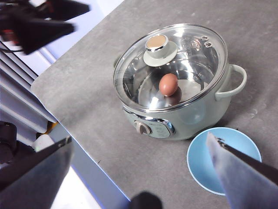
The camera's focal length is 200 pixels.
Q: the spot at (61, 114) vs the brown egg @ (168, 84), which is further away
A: spot at (61, 114)
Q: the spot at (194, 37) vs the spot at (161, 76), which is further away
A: spot at (161, 76)
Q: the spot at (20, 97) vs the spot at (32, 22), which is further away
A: spot at (20, 97)
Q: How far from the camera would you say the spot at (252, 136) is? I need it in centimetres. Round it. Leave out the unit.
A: 40
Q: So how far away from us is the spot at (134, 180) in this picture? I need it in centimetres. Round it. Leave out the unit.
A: 43
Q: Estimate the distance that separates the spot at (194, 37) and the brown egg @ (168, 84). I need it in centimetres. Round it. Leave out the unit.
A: 11
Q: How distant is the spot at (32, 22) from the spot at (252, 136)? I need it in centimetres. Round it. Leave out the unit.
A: 43
